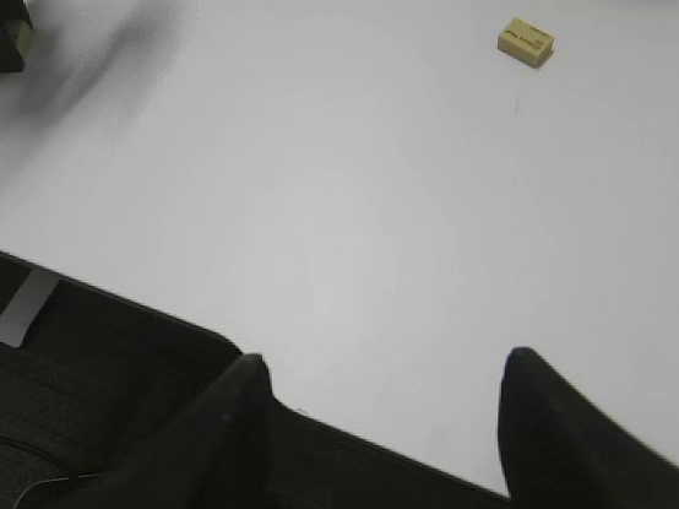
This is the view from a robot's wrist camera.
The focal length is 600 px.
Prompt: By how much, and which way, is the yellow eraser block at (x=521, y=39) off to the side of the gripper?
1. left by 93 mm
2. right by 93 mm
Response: 2

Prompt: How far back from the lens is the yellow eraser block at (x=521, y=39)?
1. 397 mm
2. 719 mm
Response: 1

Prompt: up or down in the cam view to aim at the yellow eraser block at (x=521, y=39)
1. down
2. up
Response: 2

